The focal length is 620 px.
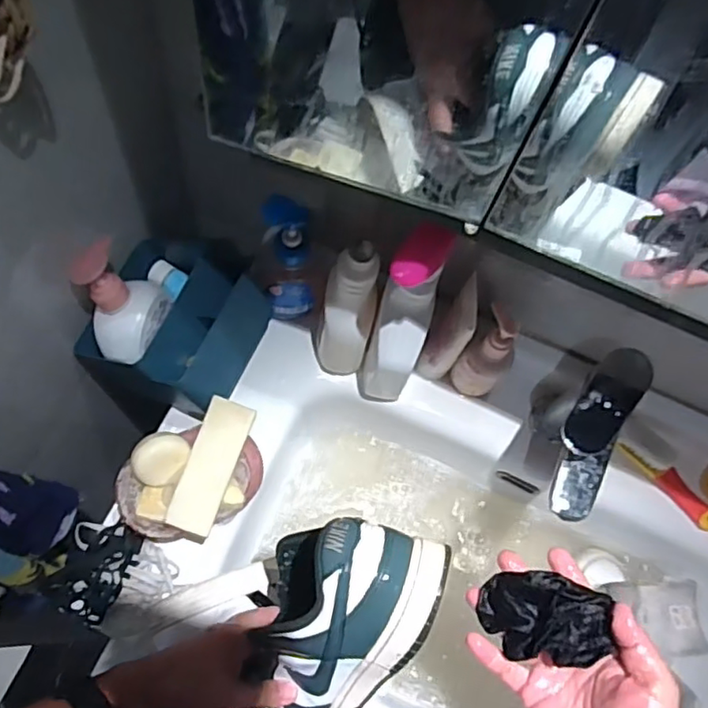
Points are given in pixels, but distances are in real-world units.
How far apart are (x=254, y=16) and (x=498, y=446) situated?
1.830 ft

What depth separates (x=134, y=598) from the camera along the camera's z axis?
0.585m

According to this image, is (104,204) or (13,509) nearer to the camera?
(13,509)

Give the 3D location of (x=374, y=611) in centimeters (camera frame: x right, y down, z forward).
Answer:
(1.4, 17.8, 40.0)

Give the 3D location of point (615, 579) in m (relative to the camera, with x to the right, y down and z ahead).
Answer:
(0.309, 0.277, 0.742)

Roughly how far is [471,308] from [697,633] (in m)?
0.433

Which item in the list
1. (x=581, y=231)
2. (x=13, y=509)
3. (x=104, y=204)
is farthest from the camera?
(x=581, y=231)

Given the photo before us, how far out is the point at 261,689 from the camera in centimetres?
45.7

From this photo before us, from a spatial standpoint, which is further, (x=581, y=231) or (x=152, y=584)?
(x=581, y=231)

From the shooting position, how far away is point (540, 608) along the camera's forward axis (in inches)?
18.51

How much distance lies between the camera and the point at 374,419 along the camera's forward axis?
0.781 meters

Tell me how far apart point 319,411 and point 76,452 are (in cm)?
31.3

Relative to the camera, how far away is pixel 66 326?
2.138 ft

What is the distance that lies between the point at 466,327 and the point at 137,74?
1.251ft

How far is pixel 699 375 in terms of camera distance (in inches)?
29.22

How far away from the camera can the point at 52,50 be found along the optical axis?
493 mm

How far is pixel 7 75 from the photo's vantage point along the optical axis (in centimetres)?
41.6

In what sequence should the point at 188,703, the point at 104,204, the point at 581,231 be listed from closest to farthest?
the point at 188,703
the point at 104,204
the point at 581,231

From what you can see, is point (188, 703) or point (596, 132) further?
point (596, 132)

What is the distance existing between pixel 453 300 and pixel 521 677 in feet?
1.194

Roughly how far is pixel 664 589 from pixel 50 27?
2.546 ft

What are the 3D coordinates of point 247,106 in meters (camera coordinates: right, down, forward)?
(-0.138, -0.292, 0.829)

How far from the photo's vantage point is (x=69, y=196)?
57.7cm
